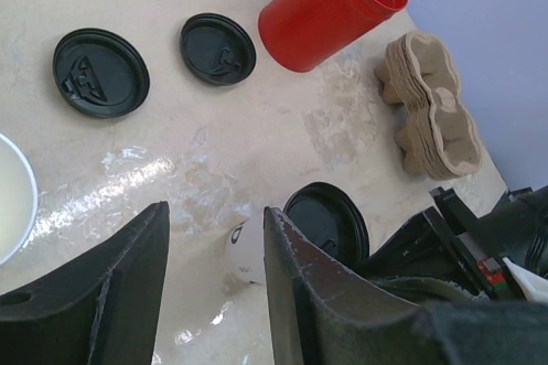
the black lid @ (100, 72) real width: 0.088 m
3D dist the black lid @ (100, 72) to the white paper cup @ (245, 242): 0.214 m
the white paper cup @ (245, 242) depth value: 0.405 m
